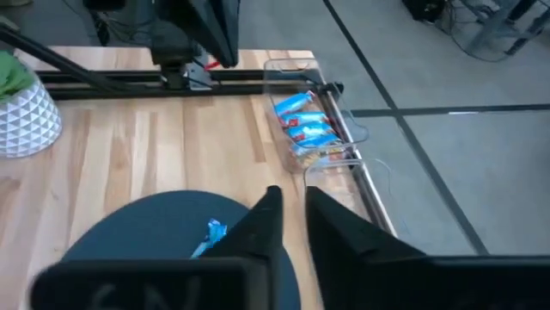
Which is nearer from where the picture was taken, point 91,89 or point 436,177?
point 91,89

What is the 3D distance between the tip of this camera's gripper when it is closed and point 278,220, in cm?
3.3

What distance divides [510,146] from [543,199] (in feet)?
1.436

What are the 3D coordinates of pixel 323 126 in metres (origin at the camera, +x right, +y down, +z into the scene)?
(0.116, -0.062, 0.654)

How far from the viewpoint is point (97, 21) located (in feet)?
4.859

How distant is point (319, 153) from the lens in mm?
600

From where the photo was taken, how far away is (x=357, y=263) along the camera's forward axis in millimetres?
60

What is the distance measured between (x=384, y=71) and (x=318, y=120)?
6.674 feet

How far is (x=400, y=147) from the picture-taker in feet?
6.185

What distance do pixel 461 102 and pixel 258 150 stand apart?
2390mm

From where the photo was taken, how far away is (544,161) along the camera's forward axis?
6.811 feet

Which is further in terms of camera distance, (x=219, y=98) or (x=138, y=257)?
(x=219, y=98)

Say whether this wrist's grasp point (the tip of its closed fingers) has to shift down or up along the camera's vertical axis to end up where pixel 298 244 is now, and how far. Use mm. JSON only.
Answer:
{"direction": "down", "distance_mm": 147}

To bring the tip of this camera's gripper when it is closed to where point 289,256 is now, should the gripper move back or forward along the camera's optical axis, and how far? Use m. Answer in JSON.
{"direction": "forward", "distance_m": 0.381}

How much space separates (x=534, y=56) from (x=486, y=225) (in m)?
2.580

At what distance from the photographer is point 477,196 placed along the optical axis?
1.769 meters

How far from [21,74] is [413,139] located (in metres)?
2.055

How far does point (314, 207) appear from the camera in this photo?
89mm

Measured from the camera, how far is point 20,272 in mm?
406

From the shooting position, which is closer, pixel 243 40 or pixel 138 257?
pixel 138 257

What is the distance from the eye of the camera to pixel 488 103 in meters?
2.391

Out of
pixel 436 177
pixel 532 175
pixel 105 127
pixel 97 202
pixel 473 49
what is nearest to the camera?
pixel 97 202

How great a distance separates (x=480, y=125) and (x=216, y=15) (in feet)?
8.513

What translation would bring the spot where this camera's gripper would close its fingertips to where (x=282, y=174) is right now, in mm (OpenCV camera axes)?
(8, 27, 478)

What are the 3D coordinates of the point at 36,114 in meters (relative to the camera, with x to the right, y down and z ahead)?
(-0.408, -0.066, 0.476)

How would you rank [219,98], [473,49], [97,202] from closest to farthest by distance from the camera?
[97,202] → [219,98] → [473,49]

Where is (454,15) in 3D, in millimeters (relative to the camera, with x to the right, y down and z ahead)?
(1985, -1508, 3040)
